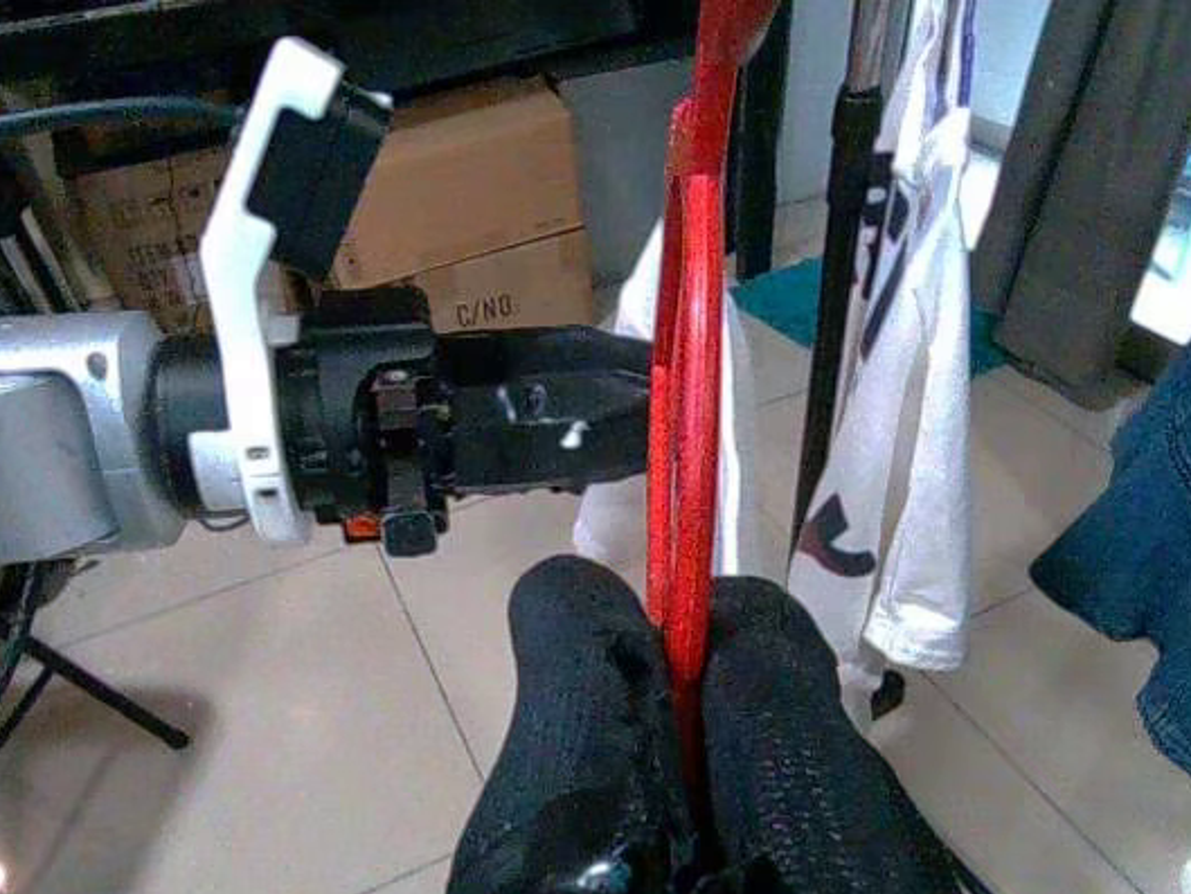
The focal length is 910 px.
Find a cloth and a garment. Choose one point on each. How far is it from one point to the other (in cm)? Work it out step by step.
Cloth: at (1189, 557), depth ≈ 48.4 cm
Garment: at (1120, 77), depth ≈ 111.0 cm
Gap across the image ≈ 67.0 cm
Depth gap = 111.0 − 48.4 = 62.6 cm
Straight-line distance = √(gap across the image² + depth gap²) = √(67.0² + 62.6²) = 91.7 cm
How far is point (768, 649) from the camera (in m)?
0.081
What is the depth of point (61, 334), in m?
0.212
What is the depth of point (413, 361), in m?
0.213
